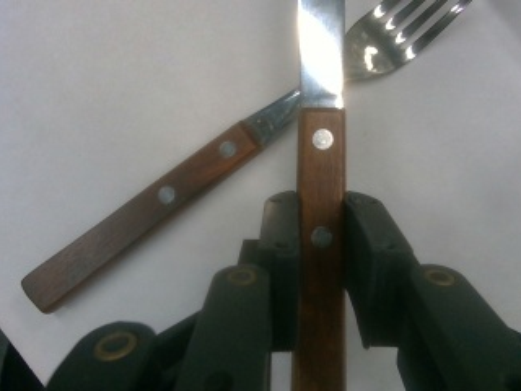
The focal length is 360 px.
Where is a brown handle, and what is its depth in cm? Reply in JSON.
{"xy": [56, 277], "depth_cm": 12.5}
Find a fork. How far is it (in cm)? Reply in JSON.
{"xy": [398, 28], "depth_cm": 13.6}
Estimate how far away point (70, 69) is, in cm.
13.8
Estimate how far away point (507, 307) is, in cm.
13.1
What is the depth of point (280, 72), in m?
0.137
